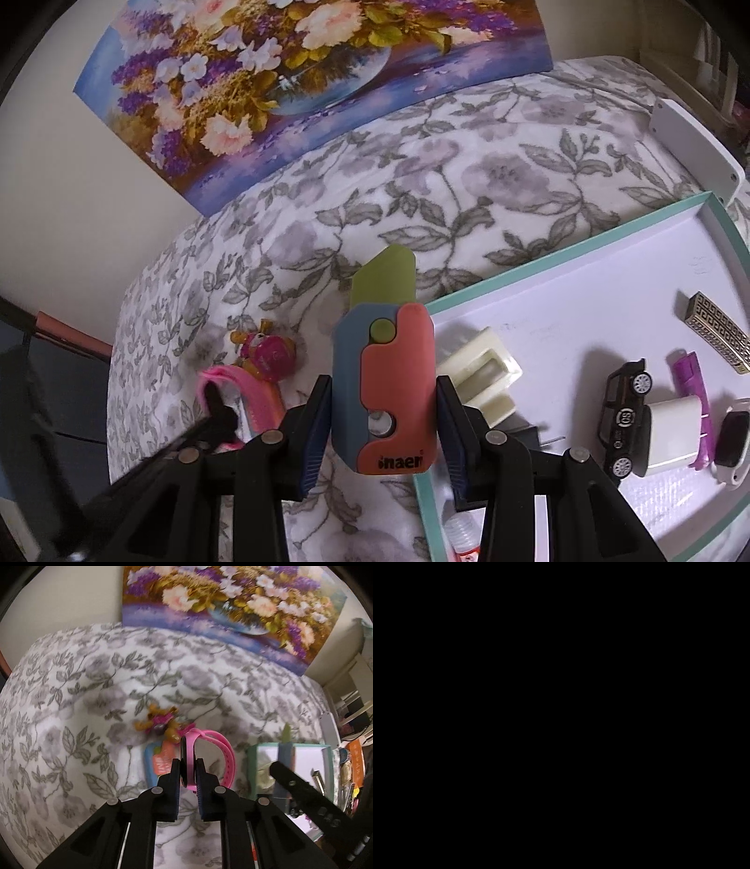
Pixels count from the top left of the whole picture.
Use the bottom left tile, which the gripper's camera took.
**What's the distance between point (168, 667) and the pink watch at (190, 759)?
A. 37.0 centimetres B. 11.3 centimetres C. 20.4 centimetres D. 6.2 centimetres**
C

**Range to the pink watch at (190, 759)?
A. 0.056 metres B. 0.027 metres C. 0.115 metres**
C

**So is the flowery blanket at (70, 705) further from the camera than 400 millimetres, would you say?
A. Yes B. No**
B

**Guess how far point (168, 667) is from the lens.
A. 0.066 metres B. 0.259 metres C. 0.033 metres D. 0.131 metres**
B

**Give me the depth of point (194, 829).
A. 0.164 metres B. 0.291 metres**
A

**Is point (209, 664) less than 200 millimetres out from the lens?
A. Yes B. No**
B

